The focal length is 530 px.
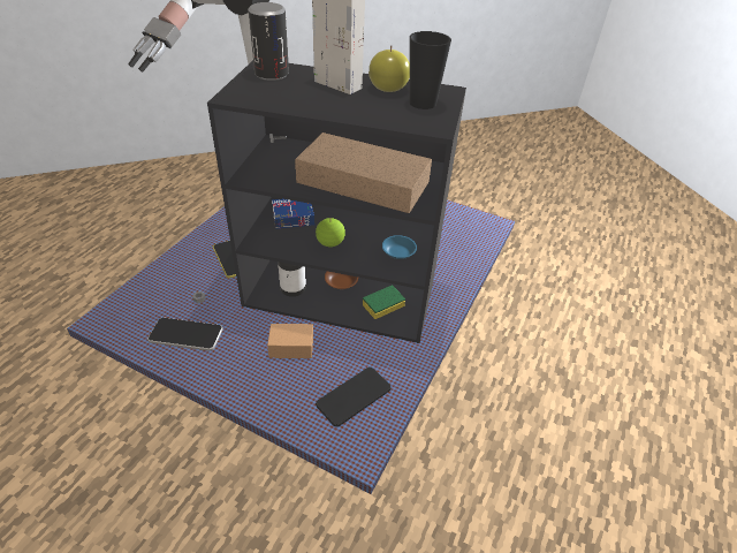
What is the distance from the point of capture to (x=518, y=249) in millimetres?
2811

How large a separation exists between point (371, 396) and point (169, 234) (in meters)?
2.030

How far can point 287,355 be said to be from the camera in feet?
3.826

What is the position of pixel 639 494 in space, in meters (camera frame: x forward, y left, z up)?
(1.843, -0.936, -0.753)

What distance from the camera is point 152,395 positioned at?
2053 millimetres

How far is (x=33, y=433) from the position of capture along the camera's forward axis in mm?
1915

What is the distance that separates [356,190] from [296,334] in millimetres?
354

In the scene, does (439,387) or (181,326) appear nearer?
(181,326)

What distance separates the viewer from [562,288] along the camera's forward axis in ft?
8.534

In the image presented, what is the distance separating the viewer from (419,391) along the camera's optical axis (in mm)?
1124

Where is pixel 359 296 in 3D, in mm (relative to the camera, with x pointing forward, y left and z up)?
(1312, 21, -50)

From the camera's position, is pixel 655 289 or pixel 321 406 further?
pixel 655 289

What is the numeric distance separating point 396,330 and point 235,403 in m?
0.392

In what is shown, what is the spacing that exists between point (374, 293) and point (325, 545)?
2.975 feet

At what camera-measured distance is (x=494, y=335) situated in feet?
7.728

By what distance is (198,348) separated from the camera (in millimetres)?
1176

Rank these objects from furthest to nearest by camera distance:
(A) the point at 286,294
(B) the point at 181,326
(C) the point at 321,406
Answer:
(A) the point at 286,294
(B) the point at 181,326
(C) the point at 321,406
